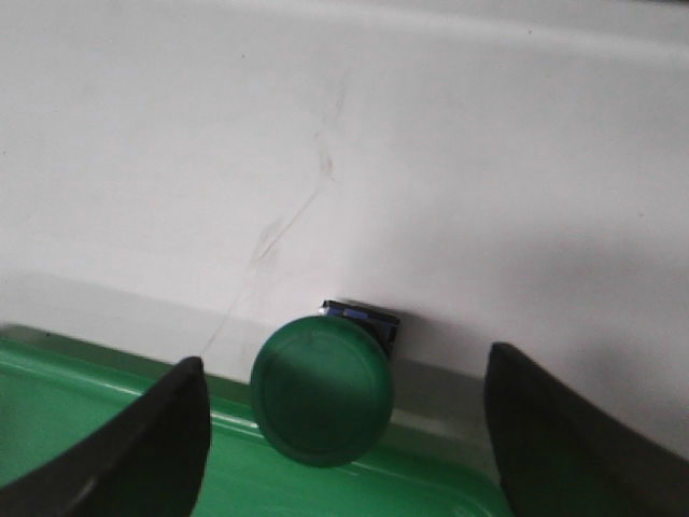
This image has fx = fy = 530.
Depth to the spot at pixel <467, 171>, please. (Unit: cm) 21.2 centimetres
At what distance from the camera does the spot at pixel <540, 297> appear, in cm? 20.4 centimetres
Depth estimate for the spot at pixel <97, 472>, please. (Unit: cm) 7.2 centimetres
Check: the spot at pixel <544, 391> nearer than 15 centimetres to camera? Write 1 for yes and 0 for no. 1
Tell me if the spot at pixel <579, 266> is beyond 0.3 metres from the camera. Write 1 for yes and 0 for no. 0
